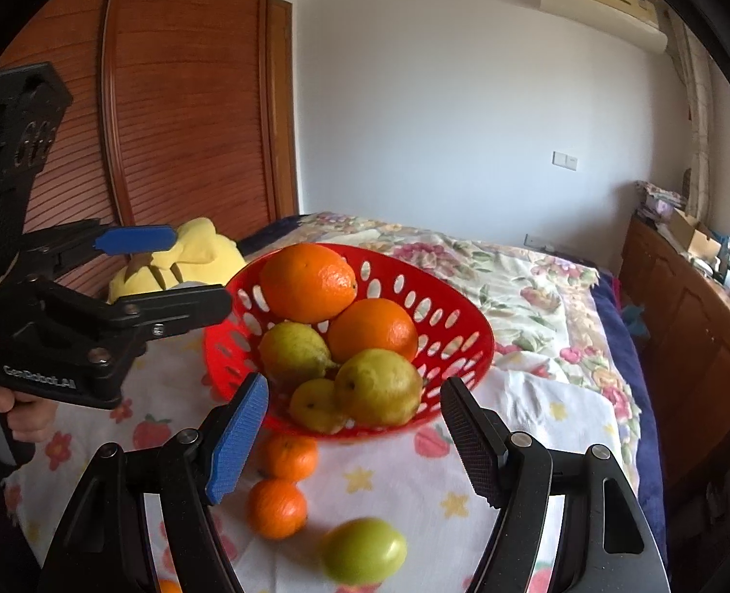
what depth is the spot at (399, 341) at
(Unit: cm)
25.7 centimetres
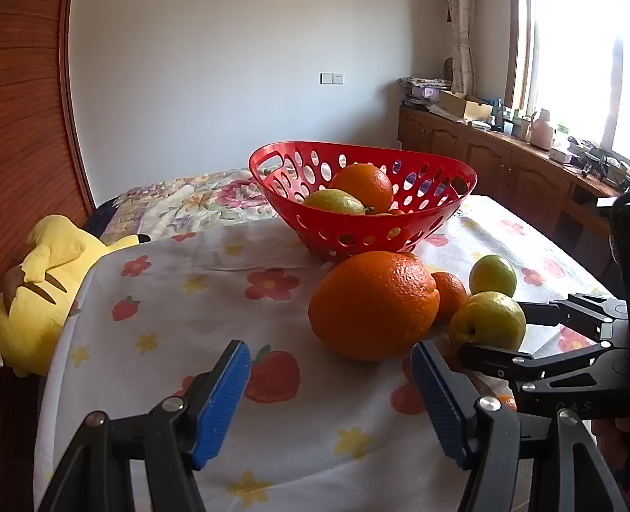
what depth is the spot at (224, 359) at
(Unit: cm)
9.5 centimetres
